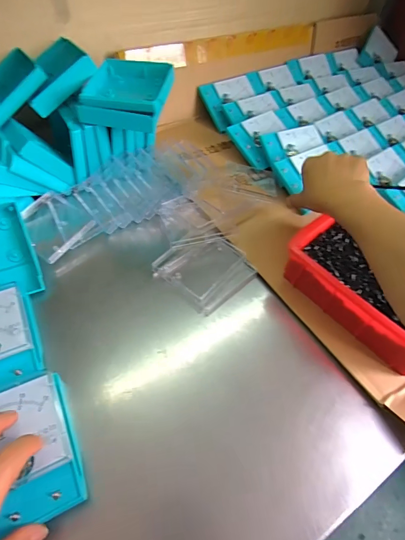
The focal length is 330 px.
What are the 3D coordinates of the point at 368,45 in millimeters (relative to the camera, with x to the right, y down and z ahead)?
(397, -537, 783)

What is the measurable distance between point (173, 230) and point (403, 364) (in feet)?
1.060

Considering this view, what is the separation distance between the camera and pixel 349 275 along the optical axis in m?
0.400

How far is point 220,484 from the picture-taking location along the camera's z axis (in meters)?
0.539

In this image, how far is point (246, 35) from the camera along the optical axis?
0.623 metres

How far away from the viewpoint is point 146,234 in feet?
1.558

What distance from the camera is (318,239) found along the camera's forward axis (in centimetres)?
41.8

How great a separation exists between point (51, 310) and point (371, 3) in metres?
0.980

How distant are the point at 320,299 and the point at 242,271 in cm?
10.4

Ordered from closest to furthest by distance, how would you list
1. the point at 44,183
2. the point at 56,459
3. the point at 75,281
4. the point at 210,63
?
the point at 56,459, the point at 75,281, the point at 44,183, the point at 210,63

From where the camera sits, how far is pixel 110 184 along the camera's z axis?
0.514 metres

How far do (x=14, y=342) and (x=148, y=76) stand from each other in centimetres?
40.0

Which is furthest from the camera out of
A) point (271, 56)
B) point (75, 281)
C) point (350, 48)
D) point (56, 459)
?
point (350, 48)

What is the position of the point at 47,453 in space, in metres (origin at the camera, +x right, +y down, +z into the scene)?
(-0.129, 0.152, 0.272)

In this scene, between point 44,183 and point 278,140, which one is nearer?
point 44,183

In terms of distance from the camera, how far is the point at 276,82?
68.3cm

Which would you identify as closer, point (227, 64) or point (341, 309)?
point (341, 309)

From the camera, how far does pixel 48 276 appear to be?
0.419 metres

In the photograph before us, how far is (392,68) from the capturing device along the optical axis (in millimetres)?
780

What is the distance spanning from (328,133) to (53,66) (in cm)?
46.7

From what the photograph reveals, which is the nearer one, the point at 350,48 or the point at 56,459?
the point at 56,459

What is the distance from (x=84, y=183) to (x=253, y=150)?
11.26 inches

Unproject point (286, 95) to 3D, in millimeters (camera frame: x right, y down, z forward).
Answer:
(174, -361, 677)
